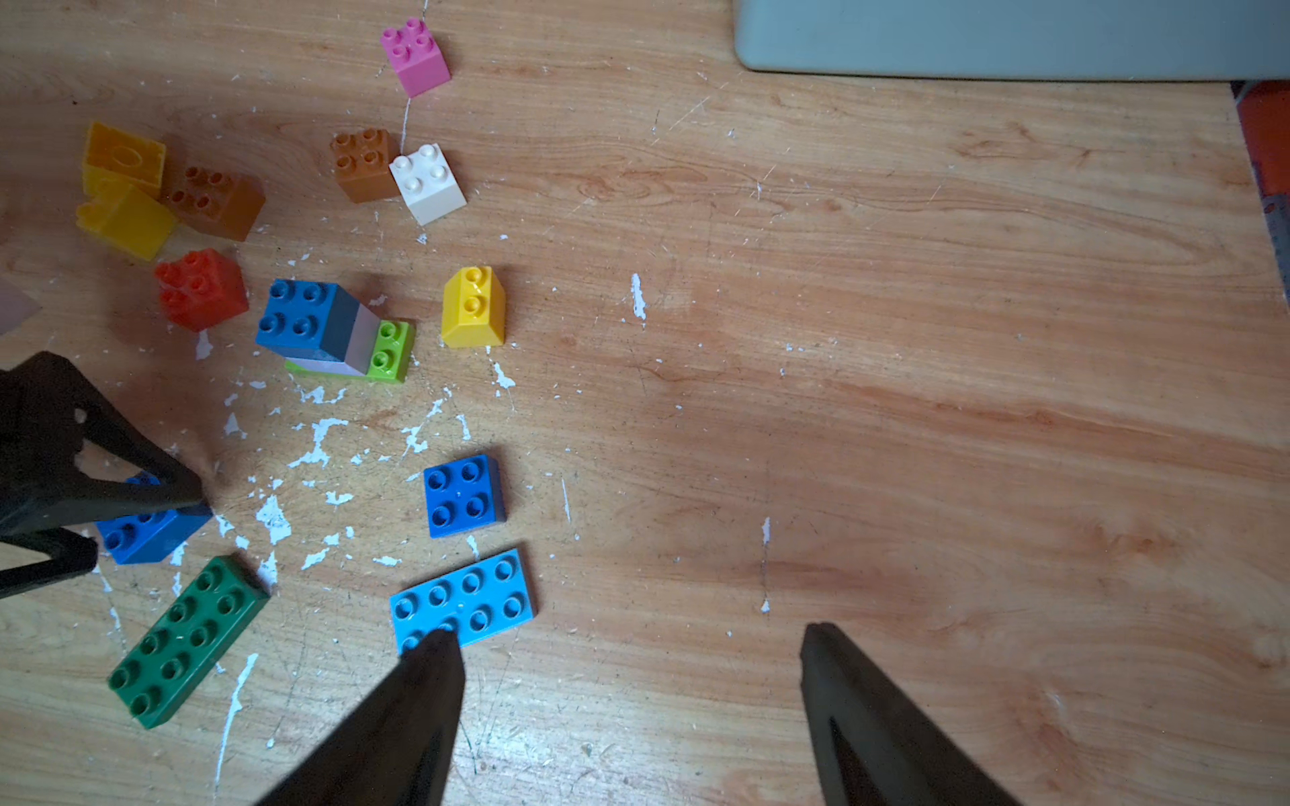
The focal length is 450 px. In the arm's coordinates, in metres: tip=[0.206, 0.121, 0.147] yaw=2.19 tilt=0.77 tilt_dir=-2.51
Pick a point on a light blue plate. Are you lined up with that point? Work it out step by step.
Light blue plate: pixel (464, 603)
Going straight down, the gripper lands at: (637, 590)
Gap right in the picture: about -0.082 m
Gap up in the picture: about -0.005 m
Picture right, in the arm's axes = (cos(yaw), sin(yaw)) = (cos(2.19), sin(2.19)) = (-0.580, 0.814)
Picture up, in the arm's axes = (-sin(yaw), cos(yaw)) = (-0.814, -0.580)
Move = gap right * picture right + gap up * picture up = -0.082 * (-0.580, 0.814) + (-0.005) * (-0.814, -0.580) = (0.052, -0.064) m
New position = tip + move = (0.206, 0.121) + (0.052, -0.064) = (0.258, 0.057) m
Length of the move = sqrt(0.052^2 + (-0.064)^2) = 0.082 m
Lined up (within 0.02 m)? 0.082 >= 0.02, so no
